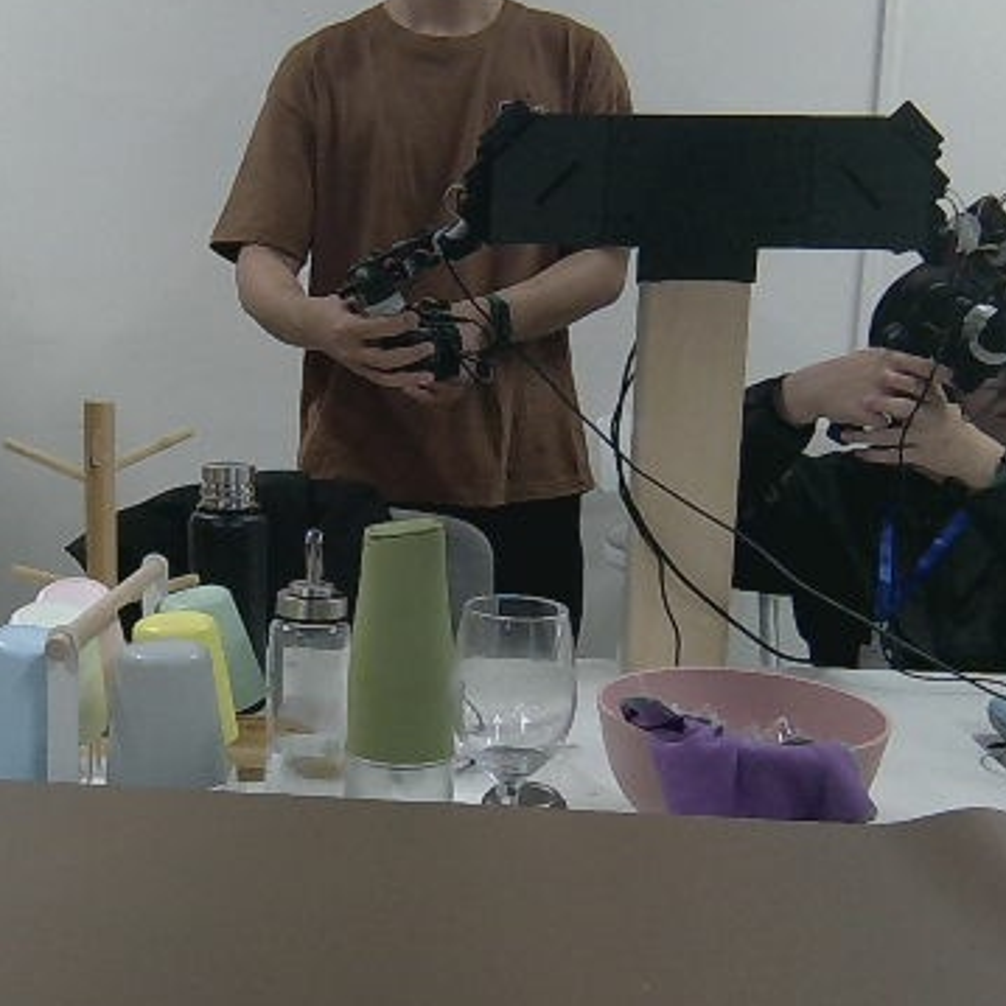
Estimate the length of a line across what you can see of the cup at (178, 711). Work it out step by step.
True size ≈ 6.4 cm
Edges: (113, 711), (219, 711)
Size in pixels = 219 − 113 = 106 px
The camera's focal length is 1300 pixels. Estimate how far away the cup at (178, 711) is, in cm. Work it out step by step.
Distance = focal length × true size ÷ size in pixels = 1300 × 6.4 ÷ 106 = 78.5 cm
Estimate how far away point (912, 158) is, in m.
1.186
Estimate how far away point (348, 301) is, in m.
1.557
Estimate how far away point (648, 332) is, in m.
1.242
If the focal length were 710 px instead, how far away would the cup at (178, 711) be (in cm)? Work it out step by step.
Distance = focal length × true size ÷ size in pixels = 710 × 6.4 ÷ 106 = 42.9 cm
